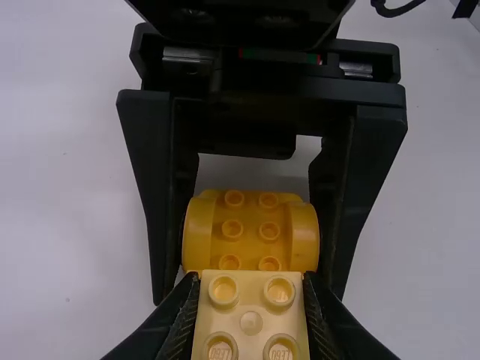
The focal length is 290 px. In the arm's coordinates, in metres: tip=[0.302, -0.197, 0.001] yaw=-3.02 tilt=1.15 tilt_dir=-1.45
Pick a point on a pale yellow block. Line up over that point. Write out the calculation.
Pale yellow block: at (251, 324)
Spot straight below the gripper: (247, 289)
Gap right in the picture ≈ 0.002 m
Gap up in the picture ≈ -0.012 m
Picture right, in the arm's axes = (cos(yaw), sin(yaw)) = (cos(-3.02), sin(-3.02)) = (-0.993, -0.121)
Picture up, in the arm's axes = (-sin(yaw), cos(yaw)) = (0.121, -0.993)
Move = gap right * picture right + gap up * picture up = 0.002 * (-0.993, -0.121) + (-0.012) * (0.121, -0.993) = (-0.003, 0.012) m
Target = tip + move = (0.302, -0.197) + (-0.003, 0.012) = (0.299, -0.185) m
Length of the move = sqrt((-0.003)^2 + 0.012^2) = 0.012 m
Lined up to begin with (within 0.02 m)? 0.012 < 0.02, so yes
